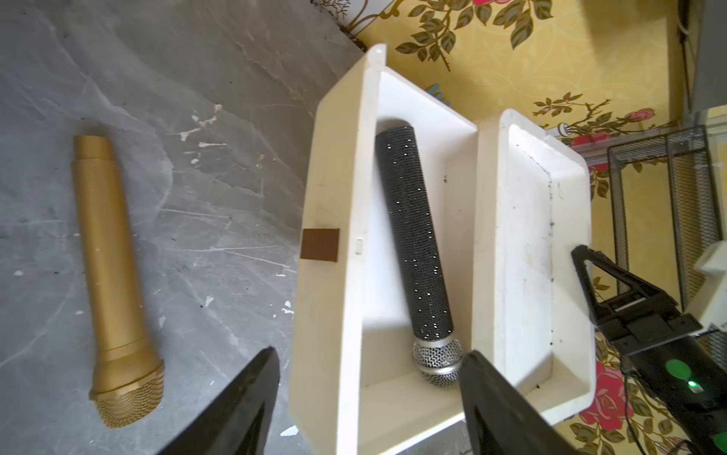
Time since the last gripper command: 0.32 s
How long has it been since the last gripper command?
It has been 0.32 s since the last gripper command.
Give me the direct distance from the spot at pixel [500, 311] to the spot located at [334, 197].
16.0 centimetres.
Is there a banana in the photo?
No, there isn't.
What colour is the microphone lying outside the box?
It is gold.
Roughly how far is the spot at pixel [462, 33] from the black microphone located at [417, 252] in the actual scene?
40.6 centimetres.
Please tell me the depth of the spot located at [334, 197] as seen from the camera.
17.1 centimetres.
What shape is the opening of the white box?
It is roughly rectangular.
